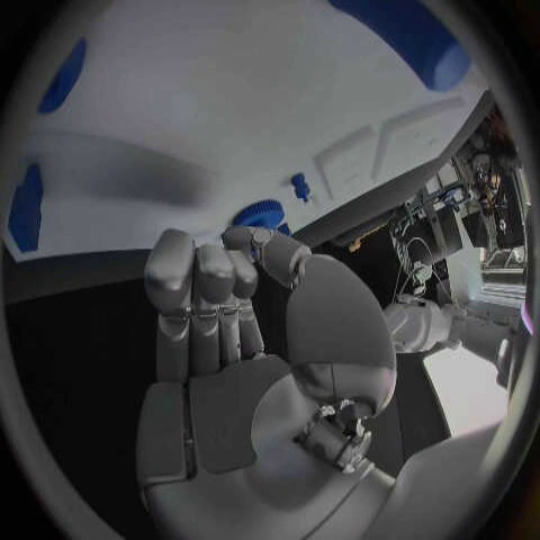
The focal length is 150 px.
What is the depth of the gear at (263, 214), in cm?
15.3
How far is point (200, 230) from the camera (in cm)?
15.0
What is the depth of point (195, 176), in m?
0.08
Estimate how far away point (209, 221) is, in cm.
14.1
